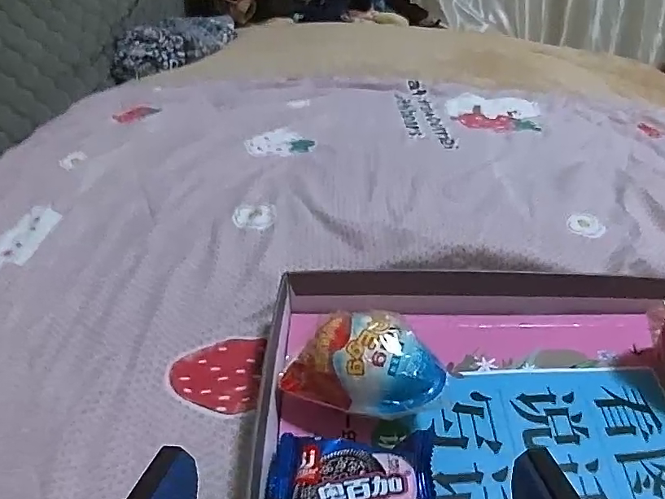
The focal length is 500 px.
The candy seen at (365,363) — how wide is it in reality in cm? 6.7 centimeters.
Camera distance of the lilac strawberry-print sheet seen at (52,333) in cm? 28.0 centimeters.
